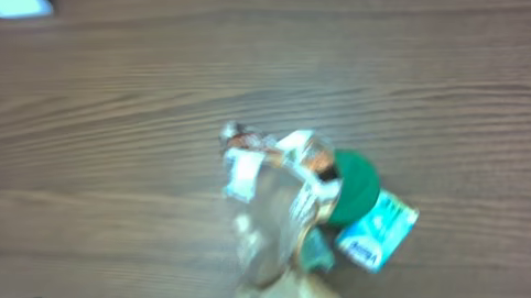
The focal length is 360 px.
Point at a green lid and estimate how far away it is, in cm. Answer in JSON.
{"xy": [356, 201], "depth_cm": 30.6}
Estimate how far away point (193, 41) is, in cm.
42.0
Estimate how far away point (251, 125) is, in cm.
40.5
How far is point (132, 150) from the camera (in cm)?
42.3
